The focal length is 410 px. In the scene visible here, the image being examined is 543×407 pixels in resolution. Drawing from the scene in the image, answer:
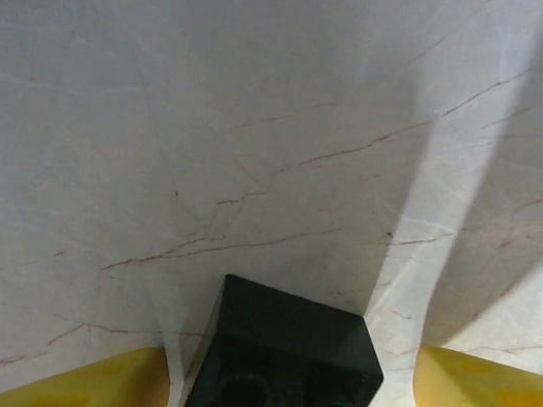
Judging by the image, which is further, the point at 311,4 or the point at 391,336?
the point at 391,336

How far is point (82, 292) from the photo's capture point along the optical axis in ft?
0.28

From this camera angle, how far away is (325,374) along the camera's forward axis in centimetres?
7.1

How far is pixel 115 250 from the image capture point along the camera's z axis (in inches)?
3.26

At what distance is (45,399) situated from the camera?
7.0 cm

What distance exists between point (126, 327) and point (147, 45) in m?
0.06

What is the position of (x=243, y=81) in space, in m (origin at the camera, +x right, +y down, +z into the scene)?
(-0.005, -0.021, 0.072)

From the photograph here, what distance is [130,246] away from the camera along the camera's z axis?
0.271 ft

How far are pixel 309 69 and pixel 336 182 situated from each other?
2.1 centimetres

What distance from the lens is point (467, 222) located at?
81mm

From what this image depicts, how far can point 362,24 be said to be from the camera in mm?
68

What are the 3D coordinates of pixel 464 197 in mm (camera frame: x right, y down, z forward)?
(38, -1, 79)

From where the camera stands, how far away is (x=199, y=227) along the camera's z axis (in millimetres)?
81

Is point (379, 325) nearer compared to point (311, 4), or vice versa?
point (311, 4)

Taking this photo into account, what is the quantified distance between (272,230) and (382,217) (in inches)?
0.88

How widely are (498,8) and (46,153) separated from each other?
0.274 ft

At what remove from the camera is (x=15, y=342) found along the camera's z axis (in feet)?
0.30

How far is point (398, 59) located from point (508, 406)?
2.50 inches

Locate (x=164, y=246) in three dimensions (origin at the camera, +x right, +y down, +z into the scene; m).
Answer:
(-0.022, 0.009, 0.082)
